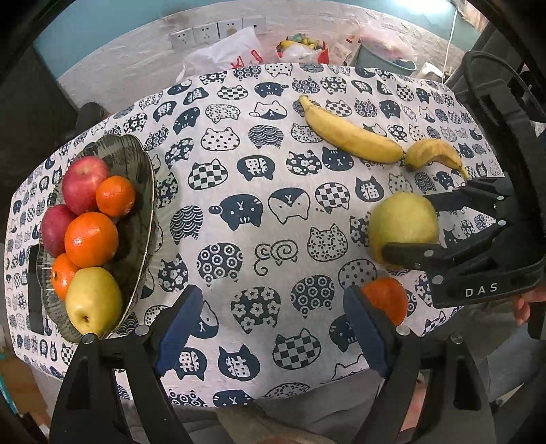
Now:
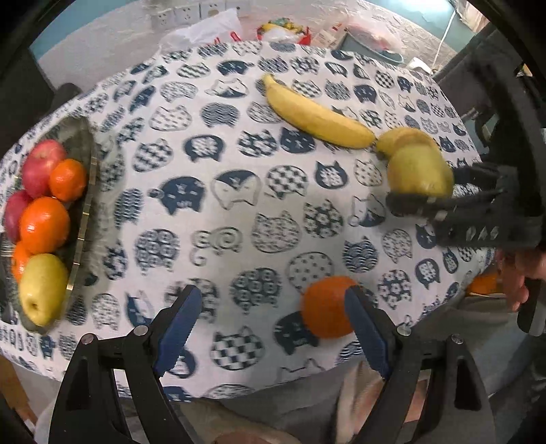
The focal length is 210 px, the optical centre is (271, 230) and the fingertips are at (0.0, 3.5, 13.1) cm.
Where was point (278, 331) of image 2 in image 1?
[332, 330]
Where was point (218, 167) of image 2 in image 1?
[272, 186]
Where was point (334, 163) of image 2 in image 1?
[371, 178]
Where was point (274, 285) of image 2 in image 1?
[328, 290]
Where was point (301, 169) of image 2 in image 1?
[344, 185]
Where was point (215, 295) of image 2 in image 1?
[276, 301]
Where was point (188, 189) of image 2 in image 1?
[246, 205]
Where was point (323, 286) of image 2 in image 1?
[373, 287]
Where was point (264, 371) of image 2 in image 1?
[321, 369]
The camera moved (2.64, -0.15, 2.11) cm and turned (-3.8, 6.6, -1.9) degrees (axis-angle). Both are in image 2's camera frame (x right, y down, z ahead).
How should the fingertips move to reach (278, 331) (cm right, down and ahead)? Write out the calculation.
Same point in image 1: (332, 330)
Lens distortion: too large to triangulate
Depth by eye ≈ 15.2 cm
Right of the camera ≈ 0.5 cm
Down from the camera ≈ 7.9 cm
From the fingertips = (right, down, depth) − fingertips = (0.5, 7.9, 15.2) − (0.0, 3.5, 13.1) = (0.5, 4.4, 2.1) cm
Between the fingers? no
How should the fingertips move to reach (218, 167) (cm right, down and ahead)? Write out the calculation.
Same point in image 1: (272, 186)
Lens distortion: too large to triangulate
Depth by eye ≈ 17.9 cm
Right of the camera ≈ -4.7 cm
Down from the camera ≈ -5.6 cm
From the fingertips = (right, down, depth) − fingertips = (-4.7, -5.6, 17.9) − (0.0, 3.5, 13.1) = (-4.7, -9.1, 4.8) cm
Between the fingers? no
